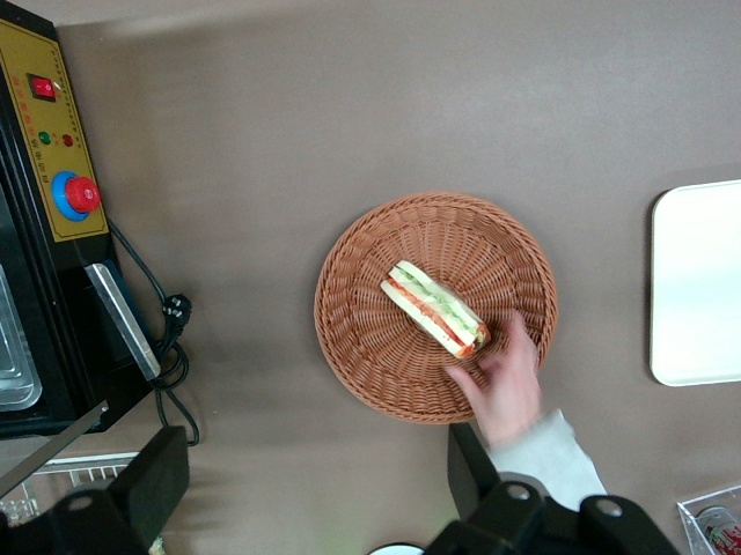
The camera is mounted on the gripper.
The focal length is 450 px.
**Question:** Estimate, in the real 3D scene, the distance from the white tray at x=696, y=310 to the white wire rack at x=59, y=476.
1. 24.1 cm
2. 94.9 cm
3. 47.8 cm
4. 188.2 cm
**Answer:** 2

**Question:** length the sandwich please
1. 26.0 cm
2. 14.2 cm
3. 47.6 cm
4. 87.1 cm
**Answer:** 2

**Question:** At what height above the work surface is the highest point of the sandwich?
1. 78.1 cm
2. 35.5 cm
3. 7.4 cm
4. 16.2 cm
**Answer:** 3

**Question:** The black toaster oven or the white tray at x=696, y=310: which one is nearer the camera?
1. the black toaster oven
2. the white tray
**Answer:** 1

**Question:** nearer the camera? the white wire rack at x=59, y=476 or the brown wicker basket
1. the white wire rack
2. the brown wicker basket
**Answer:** 2

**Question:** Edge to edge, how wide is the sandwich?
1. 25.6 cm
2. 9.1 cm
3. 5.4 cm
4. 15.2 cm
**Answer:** 3

